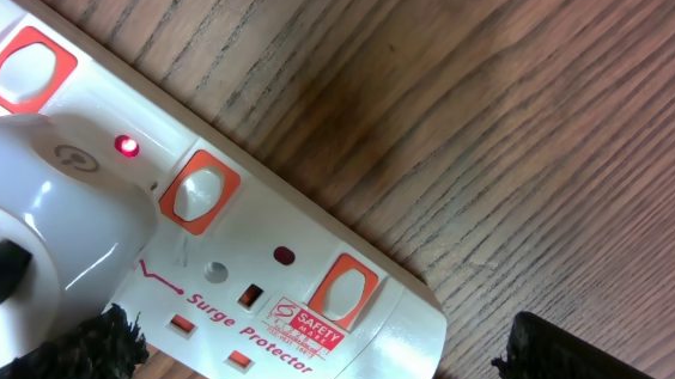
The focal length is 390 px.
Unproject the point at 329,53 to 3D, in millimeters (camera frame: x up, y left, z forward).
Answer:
(44, 3, 125)

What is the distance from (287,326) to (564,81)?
0.401 feet

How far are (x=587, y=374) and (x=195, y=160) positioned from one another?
0.104 metres

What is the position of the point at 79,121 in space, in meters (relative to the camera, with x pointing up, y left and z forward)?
(0.019, 0.071, 0.103)

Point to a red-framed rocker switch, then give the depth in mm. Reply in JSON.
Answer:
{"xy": [198, 190], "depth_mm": 112}

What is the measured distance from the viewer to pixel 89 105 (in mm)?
104

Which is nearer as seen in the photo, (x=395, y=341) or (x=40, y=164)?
(x=40, y=164)

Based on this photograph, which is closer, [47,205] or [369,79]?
[47,205]

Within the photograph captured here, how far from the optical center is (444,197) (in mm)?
142

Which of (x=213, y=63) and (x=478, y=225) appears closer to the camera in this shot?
(x=213, y=63)

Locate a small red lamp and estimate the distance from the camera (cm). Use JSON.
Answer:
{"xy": [128, 146], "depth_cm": 10.7}

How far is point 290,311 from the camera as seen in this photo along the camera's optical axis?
0.121 metres

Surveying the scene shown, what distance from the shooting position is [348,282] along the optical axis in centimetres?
12.3

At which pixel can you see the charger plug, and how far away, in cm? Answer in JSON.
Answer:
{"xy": [40, 233], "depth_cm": 7.3}

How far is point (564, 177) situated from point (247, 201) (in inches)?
4.44

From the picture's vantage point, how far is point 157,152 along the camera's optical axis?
0.358 feet

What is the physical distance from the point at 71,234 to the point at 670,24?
182 mm

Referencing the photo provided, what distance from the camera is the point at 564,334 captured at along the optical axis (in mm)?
80

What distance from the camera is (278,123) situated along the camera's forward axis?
131 millimetres

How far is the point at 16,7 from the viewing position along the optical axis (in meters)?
0.098
